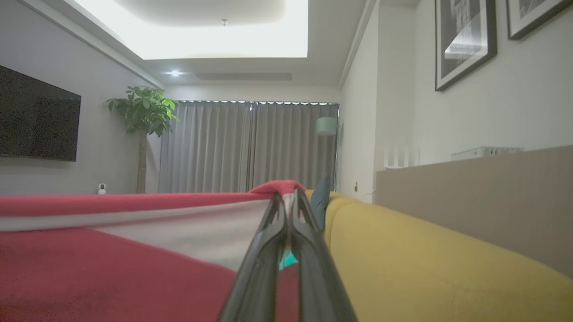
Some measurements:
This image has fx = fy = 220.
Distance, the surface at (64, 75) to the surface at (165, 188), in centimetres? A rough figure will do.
~202 centimetres

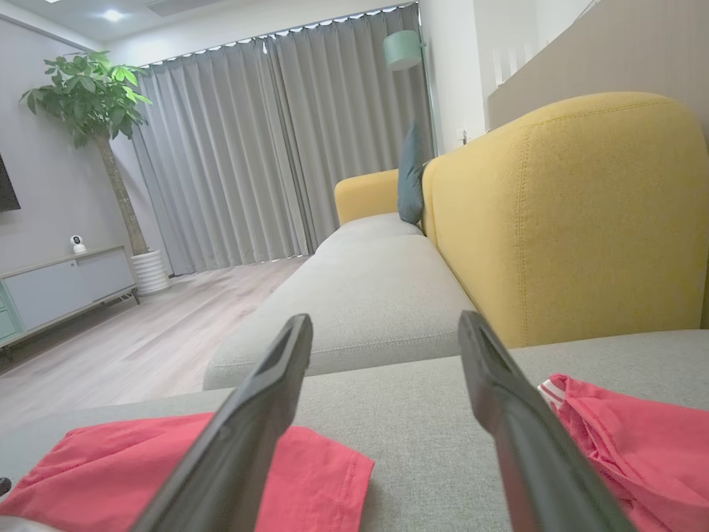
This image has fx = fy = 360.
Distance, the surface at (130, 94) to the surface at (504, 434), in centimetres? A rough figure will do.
~389 centimetres

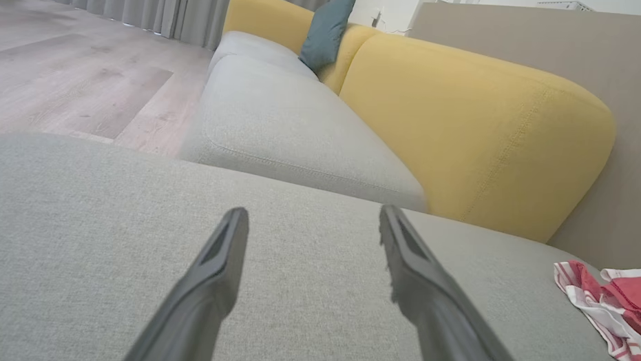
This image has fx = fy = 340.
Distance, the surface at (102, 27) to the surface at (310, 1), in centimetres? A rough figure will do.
~194 centimetres

